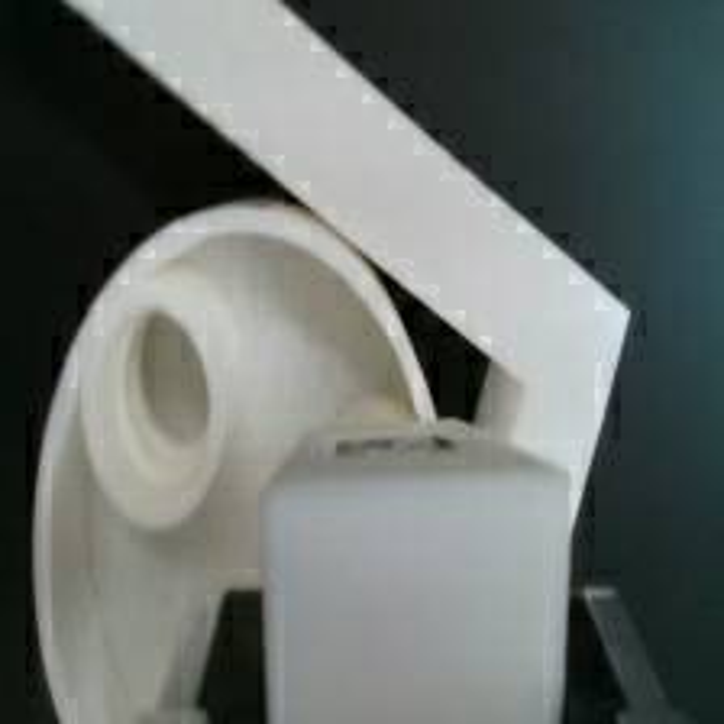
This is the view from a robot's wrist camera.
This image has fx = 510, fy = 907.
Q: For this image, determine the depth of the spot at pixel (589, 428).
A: About 130 millimetres.
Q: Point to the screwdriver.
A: Not found.
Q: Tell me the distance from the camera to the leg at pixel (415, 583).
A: About 64 millimetres.
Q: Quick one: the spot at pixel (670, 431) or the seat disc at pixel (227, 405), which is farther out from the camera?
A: The spot at pixel (670, 431).
